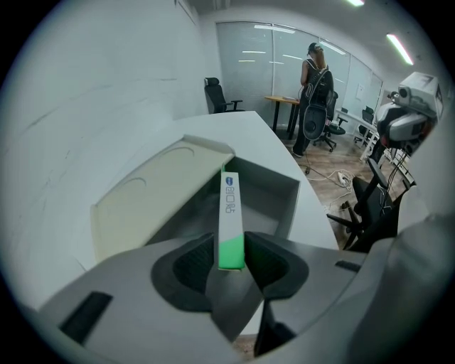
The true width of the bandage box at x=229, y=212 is 0.9 in.
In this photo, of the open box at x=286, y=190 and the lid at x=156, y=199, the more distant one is the open box.
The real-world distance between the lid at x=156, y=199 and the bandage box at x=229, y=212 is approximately 3.3 in.
